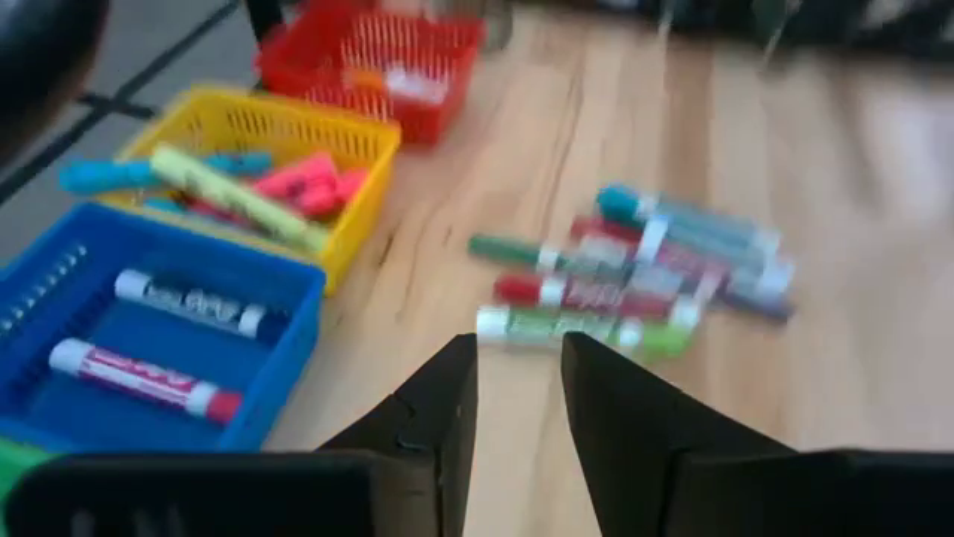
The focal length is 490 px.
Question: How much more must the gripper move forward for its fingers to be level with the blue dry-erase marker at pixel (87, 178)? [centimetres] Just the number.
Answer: 16.2

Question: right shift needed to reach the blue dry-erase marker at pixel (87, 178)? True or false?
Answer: false

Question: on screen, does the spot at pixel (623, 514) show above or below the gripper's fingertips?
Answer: below

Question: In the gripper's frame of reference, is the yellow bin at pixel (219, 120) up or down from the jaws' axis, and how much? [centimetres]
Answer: 4.1 up

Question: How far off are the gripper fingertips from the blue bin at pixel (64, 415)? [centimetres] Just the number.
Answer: 27.2

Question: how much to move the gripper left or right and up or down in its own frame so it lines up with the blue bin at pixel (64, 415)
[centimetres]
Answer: 22.7 left / 10.0 down

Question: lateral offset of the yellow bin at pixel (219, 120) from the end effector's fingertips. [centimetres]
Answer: 19.4 left

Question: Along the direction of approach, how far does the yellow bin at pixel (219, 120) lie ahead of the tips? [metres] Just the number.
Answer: 0.257

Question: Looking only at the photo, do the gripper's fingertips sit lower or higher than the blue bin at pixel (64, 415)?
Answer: higher

